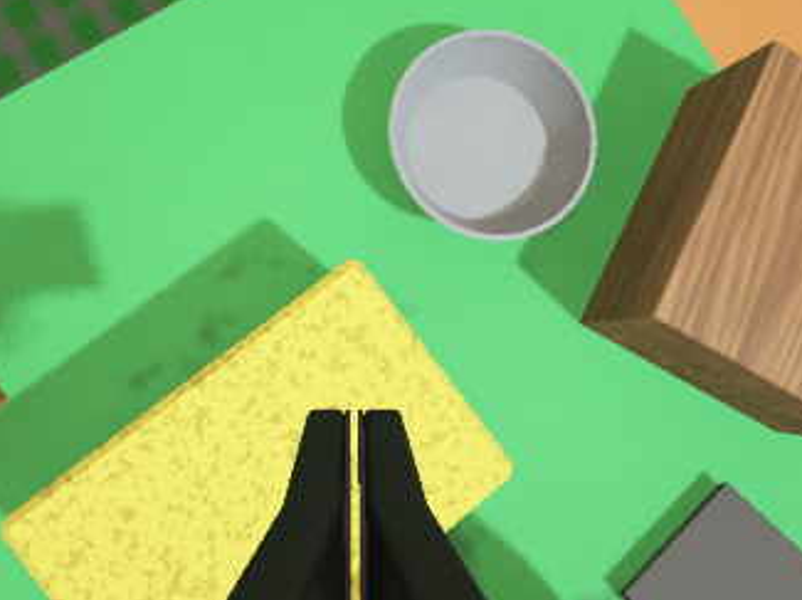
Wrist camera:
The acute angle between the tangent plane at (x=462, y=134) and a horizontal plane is 0°.
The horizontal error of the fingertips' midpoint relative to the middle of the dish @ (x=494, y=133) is 91 mm.
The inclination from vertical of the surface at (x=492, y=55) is 25°.
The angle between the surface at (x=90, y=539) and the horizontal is 0°.
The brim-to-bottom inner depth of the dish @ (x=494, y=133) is 14 mm.
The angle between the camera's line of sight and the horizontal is 76°.
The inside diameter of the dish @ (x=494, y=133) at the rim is 54 mm.
